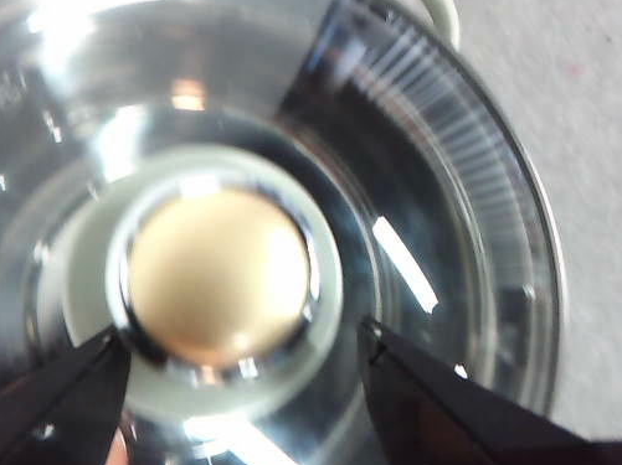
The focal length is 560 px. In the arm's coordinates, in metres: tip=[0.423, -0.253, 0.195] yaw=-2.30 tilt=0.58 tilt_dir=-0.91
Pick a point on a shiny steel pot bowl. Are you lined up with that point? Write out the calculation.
Shiny steel pot bowl: at (90, 67)
Where the gripper would land: (243, 337)
Error right in the image ~ -0.050 m
Error up in the image ~ 0.103 m
Image right, in the arm's axes = (cos(yaw), sin(yaw)) = (cos(-2.30), sin(-2.30)) = (-0.666, -0.746)
Image up, in the arm's axes = (-sin(yaw), cos(yaw)) = (0.746, -0.666)
Move = error right * image right + error up * image up = -0.050 * (-0.666, -0.746) + 0.103 * (0.746, -0.666) = (0.110, -0.031) m
Target = tip + move = (0.423, -0.253) + (0.110, -0.031) = (0.533, -0.284) m
Distance to move = sqrt(0.110**2 + (-0.031)**2) = 0.114 m
Lined up (within 0.02 m)? 0.114 >= 0.02, so no
